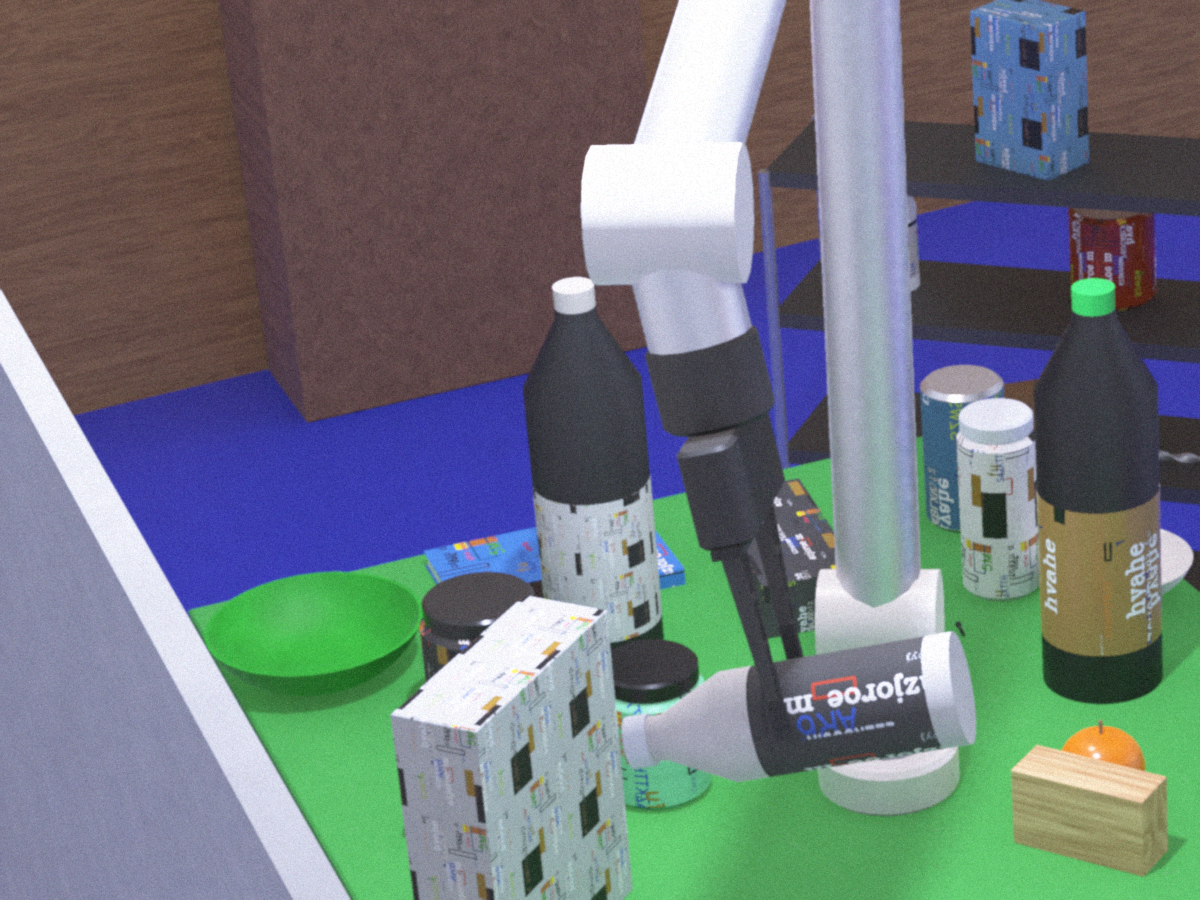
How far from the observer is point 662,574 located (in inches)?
108.72

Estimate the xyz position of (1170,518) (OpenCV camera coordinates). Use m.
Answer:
(0.756, 0.091, 4.640)

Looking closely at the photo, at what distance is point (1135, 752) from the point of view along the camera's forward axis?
2394 mm

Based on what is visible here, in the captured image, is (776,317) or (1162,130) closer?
(776,317)

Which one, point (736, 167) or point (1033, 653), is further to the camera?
point (1033, 653)

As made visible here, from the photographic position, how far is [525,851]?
7.317ft

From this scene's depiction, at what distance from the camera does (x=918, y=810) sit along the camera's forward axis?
95.62 inches

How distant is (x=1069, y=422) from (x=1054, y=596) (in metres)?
0.14

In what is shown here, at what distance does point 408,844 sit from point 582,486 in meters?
0.42

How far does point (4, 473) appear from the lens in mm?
1947

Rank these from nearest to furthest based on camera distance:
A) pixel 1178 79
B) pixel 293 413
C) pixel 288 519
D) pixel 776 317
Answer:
pixel 776 317 → pixel 288 519 → pixel 293 413 → pixel 1178 79

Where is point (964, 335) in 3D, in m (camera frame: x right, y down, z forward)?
(0.378, -0.119, 3.631)

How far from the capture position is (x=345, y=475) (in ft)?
16.32

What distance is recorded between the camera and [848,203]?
229.4 cm

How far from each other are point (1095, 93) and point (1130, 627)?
3319 mm

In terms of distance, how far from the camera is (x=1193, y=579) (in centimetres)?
376.8

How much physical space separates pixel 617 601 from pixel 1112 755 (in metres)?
0.41

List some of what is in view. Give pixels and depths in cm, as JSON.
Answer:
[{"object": "bottle", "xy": [1098, 509], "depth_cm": 247.9}, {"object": "jar", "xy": [998, 499], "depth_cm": 265.7}]
